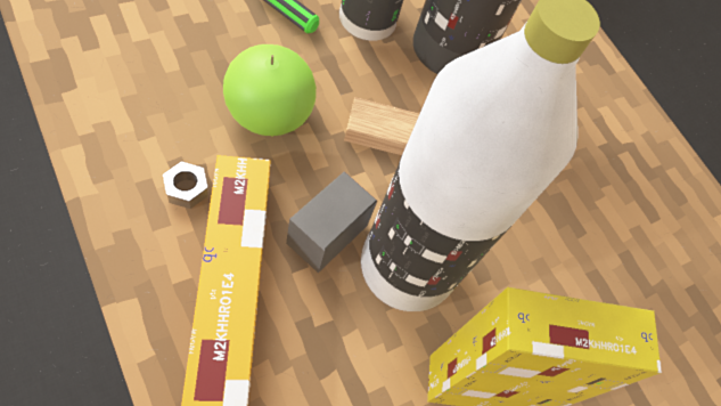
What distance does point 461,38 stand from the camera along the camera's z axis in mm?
589

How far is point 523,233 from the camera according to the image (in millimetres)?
574

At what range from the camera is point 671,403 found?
1.708ft

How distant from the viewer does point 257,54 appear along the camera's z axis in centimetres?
52.6

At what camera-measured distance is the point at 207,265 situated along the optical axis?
0.476 m

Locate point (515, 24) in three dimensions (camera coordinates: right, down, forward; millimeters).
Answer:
(181, -208, 697)

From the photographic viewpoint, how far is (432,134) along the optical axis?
12.96 inches

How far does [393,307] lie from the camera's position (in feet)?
1.706

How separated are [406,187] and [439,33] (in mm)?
271

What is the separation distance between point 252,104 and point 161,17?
176mm

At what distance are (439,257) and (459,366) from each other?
7.8 centimetres

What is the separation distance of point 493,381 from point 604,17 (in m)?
1.903

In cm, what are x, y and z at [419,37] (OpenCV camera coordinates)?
(6.2, -17.3, 63.3)

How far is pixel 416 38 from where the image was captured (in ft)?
2.111
